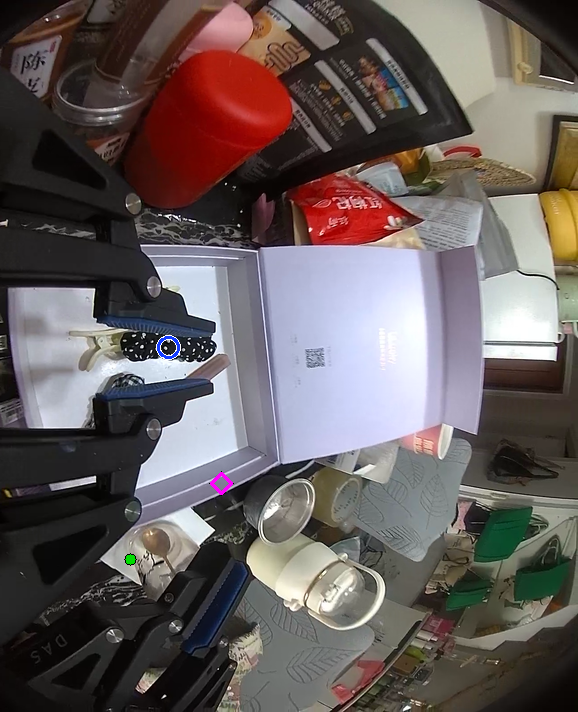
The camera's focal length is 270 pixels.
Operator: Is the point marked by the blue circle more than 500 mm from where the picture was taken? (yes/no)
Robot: no
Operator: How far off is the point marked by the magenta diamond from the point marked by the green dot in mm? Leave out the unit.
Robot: 155
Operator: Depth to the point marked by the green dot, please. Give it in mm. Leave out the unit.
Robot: 206
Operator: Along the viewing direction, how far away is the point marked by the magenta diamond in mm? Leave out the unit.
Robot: 241
